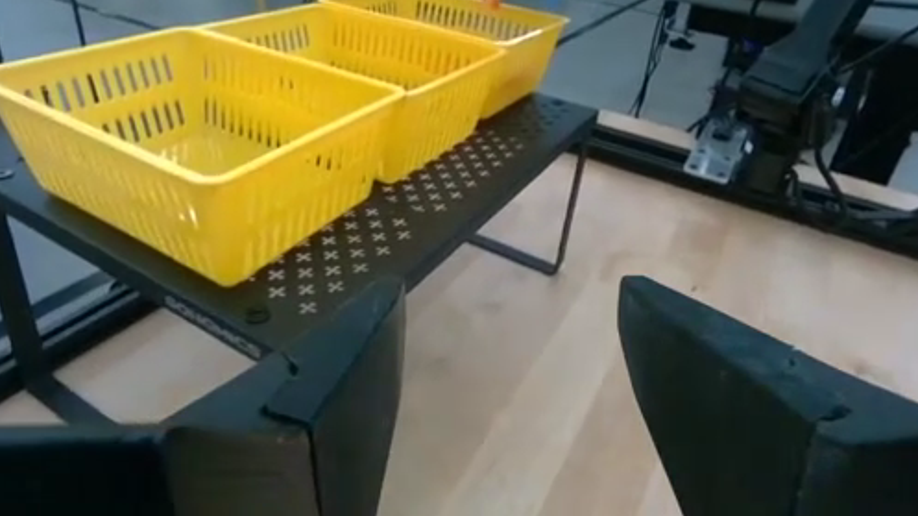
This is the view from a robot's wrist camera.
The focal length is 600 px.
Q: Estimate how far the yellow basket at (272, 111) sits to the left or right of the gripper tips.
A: 109 mm left
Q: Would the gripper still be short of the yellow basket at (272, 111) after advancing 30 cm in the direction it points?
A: no
